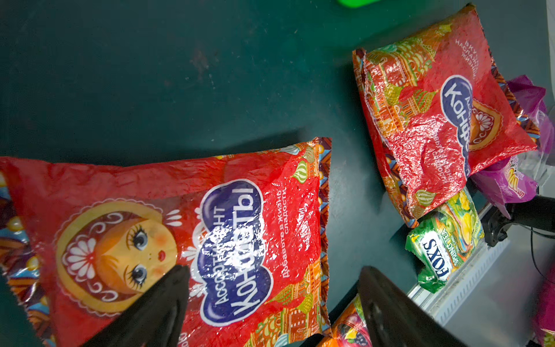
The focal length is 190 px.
- Is the part of the green bag at x=448, y=234 lost if only the right half of the frame is kept?
A. yes B. no
- B. no
- Say someone nudges the red candy bag at x=444, y=125 straight toward the middle of the picture. Would it slide left or right?
A. right B. left
- B. left
